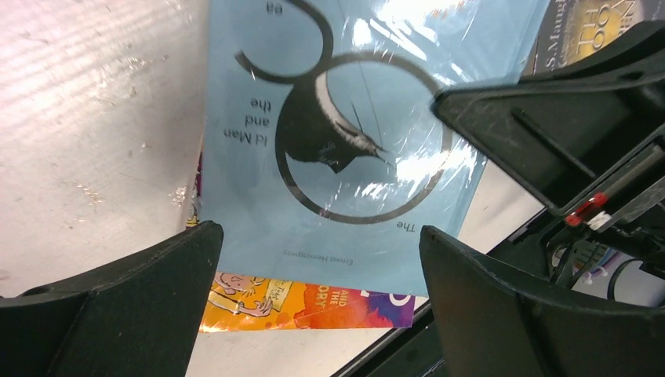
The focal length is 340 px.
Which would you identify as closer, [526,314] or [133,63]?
[526,314]

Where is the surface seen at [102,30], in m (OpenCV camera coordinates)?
(-0.112, -0.079, 0.164)

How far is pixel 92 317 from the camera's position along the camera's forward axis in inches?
2.77

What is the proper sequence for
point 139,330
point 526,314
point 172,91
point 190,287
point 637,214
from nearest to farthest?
1. point 526,314
2. point 139,330
3. point 190,287
4. point 637,214
5. point 172,91

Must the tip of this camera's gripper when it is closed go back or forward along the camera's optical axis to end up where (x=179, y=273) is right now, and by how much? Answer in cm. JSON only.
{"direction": "back", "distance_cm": 4.0}

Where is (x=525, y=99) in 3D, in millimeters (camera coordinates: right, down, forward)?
(91, -44, 157)

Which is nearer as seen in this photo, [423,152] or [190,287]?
[190,287]

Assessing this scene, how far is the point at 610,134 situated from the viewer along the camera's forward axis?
159 mm

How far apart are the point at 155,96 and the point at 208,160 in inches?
1.87

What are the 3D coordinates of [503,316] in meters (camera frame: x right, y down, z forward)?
(0.039, 0.028, 0.076)

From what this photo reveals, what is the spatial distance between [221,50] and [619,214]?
0.666 feet

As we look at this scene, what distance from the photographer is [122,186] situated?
0.629ft

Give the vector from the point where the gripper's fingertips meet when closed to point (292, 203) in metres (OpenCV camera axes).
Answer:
(-0.016, -0.011, 0.040)

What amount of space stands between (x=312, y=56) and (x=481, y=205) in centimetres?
24.6

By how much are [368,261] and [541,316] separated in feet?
0.471

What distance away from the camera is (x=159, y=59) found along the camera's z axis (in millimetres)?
178

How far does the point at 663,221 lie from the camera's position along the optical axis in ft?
0.577

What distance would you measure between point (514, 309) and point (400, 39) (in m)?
0.127

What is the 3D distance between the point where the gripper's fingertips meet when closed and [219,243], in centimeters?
4.5

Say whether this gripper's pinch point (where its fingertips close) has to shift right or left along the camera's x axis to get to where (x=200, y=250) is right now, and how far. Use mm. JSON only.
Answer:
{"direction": "left", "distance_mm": 44}

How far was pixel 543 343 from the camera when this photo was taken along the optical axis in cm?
6.2

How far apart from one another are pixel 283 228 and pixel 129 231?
0.094 meters

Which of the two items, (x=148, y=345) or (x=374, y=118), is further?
(x=374, y=118)

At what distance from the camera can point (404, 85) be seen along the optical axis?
16.3 cm

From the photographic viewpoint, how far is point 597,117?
0.157m

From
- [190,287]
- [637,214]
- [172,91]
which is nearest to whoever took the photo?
[190,287]

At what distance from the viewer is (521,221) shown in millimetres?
370
